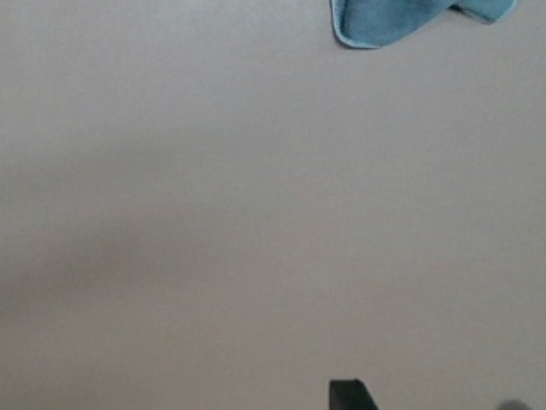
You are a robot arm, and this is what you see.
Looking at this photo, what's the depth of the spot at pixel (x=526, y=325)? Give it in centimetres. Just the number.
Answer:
72.7
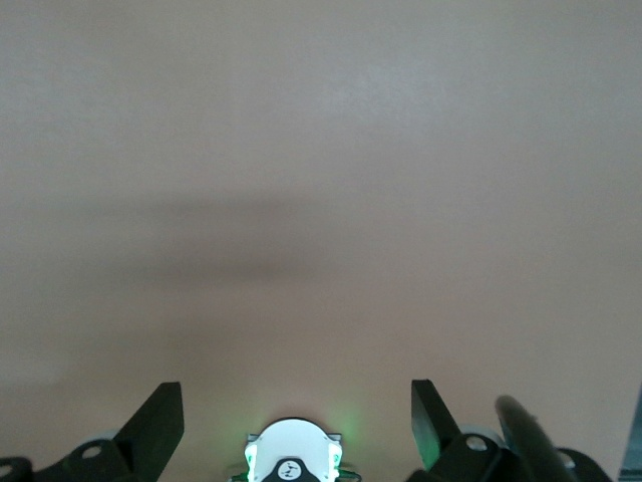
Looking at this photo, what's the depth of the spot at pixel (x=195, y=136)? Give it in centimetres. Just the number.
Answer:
61.1
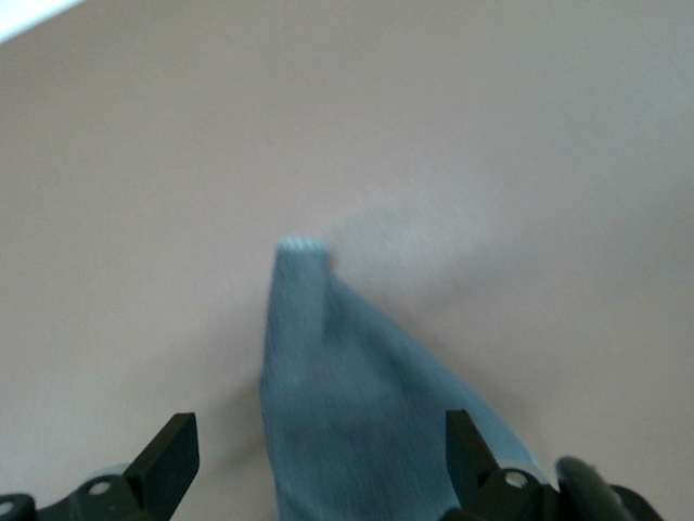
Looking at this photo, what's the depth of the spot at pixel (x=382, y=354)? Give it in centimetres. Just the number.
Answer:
24.7
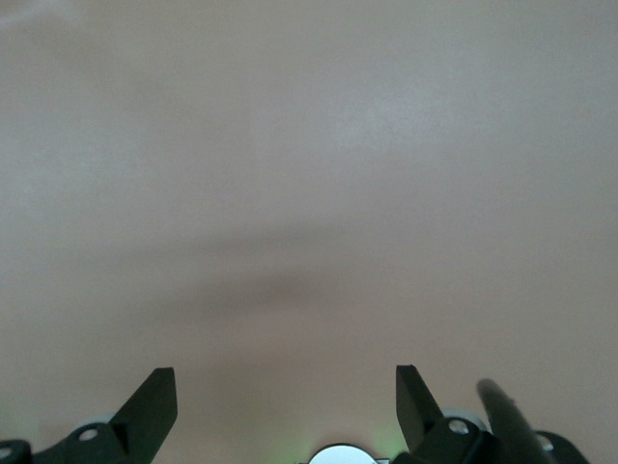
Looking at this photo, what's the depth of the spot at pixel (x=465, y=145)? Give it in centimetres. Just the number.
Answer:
61.3
